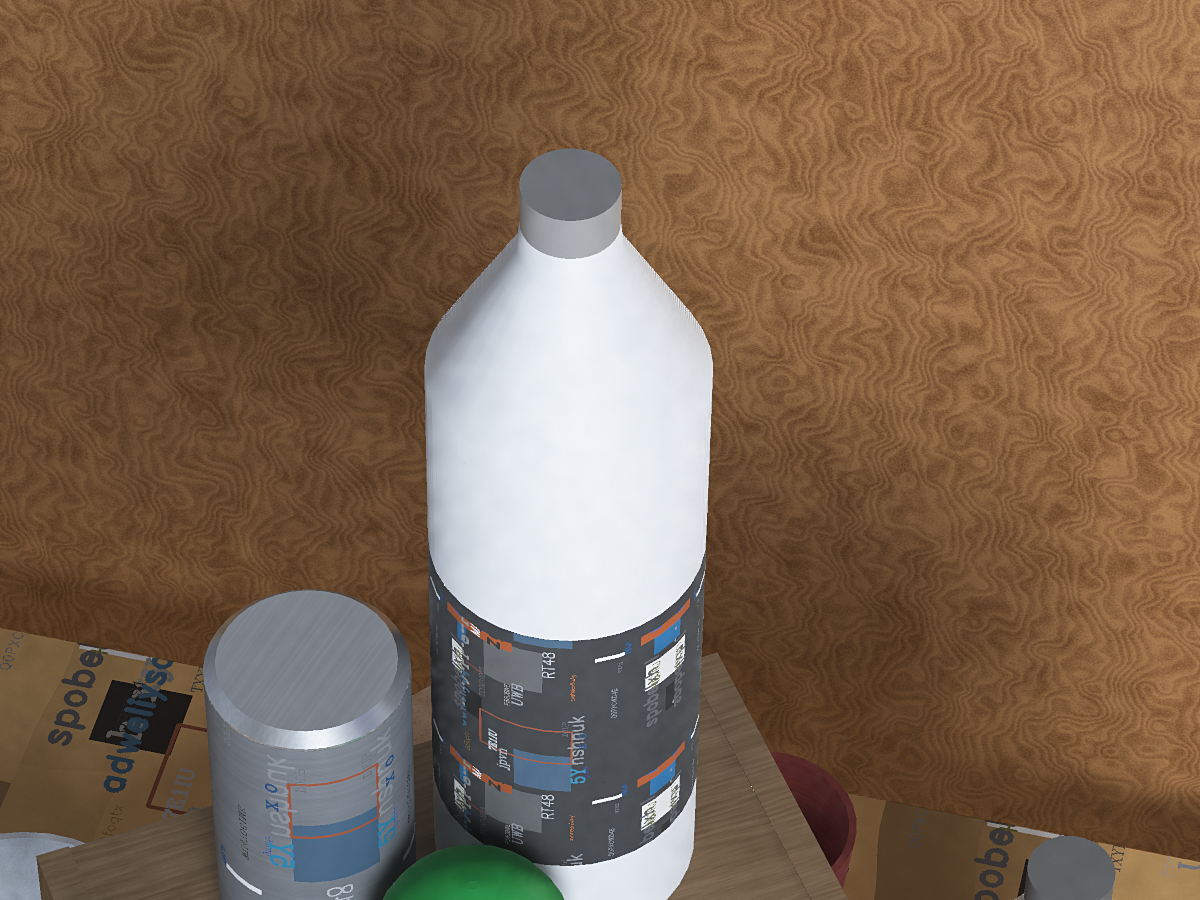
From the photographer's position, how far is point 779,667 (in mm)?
2186

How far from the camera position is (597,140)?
1.977 metres

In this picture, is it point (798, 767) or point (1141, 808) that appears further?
point (1141, 808)

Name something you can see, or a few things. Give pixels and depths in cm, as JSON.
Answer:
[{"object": "bottle", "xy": [568, 547], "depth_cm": 153.9}]

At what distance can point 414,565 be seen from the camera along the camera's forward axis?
2194mm

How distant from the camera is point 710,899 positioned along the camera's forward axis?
1.699 metres

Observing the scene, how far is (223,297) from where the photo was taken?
2096mm

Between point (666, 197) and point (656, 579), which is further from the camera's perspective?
point (666, 197)

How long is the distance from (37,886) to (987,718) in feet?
1.357

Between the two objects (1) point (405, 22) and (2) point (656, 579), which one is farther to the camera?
(1) point (405, 22)

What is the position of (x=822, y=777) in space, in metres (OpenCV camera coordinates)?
(0.088, 0.130, 2.015)

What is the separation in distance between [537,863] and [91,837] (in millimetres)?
505

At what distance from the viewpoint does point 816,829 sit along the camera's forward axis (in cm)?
203.4

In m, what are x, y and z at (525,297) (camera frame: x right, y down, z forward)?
(-0.022, -0.045, 1.499)

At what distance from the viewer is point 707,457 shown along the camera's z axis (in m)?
1.561

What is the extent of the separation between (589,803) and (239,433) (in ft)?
1.831

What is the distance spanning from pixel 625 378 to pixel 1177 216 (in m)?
0.479

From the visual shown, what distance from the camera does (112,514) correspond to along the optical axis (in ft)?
7.276
